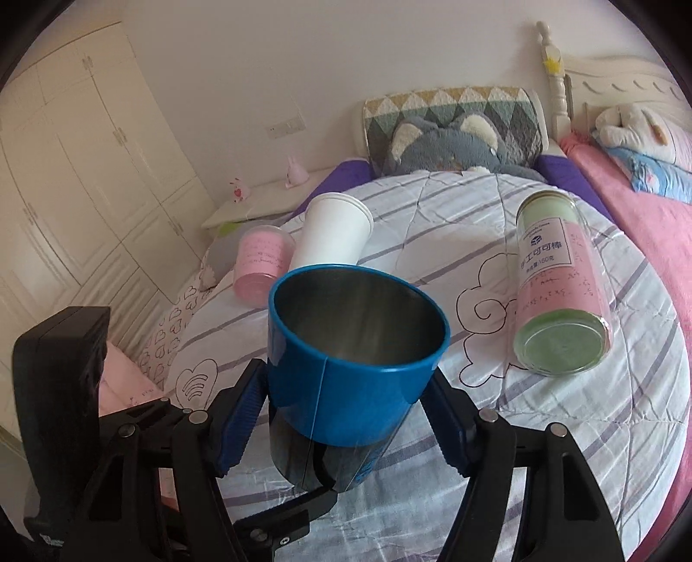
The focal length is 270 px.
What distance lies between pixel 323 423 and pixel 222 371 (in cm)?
17.9

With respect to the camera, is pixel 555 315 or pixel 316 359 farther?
pixel 555 315

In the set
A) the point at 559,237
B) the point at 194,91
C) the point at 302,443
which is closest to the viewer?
the point at 302,443

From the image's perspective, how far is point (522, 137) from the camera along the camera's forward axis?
0.614 metres

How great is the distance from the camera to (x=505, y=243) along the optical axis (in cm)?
22.1

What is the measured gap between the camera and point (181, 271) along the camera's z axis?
65.64 inches

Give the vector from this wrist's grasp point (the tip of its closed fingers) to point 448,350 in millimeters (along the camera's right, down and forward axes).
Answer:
(73, 1, 43)

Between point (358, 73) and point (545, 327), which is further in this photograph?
point (358, 73)

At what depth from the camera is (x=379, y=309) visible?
0.118 m

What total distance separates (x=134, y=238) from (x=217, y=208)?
726mm

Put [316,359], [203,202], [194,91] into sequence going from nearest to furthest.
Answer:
[316,359]
[194,91]
[203,202]

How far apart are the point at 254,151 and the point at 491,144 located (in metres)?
1.276

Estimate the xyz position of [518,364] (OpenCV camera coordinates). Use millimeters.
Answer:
(118, 45, 144)

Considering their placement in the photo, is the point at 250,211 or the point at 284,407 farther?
the point at 250,211

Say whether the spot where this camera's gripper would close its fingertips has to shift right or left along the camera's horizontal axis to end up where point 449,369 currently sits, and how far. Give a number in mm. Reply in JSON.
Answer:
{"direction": "right", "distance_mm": 71}

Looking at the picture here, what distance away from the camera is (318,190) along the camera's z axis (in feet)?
2.709

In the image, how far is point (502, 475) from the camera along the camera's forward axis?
0.045 m

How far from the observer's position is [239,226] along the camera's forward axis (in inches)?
47.32

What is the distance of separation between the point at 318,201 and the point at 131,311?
68.42 inches

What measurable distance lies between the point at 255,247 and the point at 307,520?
0.238m

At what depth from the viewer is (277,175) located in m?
1.440

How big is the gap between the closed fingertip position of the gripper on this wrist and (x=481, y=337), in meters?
0.106

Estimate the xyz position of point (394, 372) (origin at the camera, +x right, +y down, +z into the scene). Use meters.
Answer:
(0.015, 0.021, 0.073)

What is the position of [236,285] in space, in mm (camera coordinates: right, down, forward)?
(-102, -11, 248)

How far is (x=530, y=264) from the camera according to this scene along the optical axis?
135mm

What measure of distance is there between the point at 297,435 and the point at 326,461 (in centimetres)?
1.9

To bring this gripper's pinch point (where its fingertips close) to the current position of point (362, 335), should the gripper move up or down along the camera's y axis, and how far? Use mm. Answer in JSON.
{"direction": "up", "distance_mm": 18}
